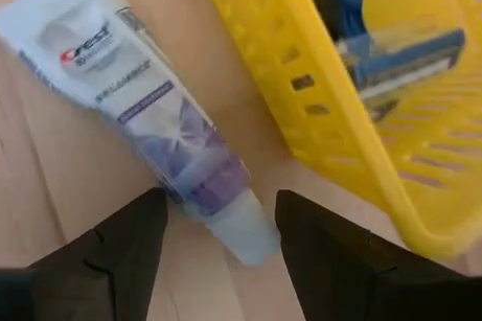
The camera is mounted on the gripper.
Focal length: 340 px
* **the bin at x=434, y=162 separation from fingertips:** 5.8 cm.
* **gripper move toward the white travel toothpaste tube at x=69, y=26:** 4.3 cm to the left, 5.3 cm up, 0.2 cm back.
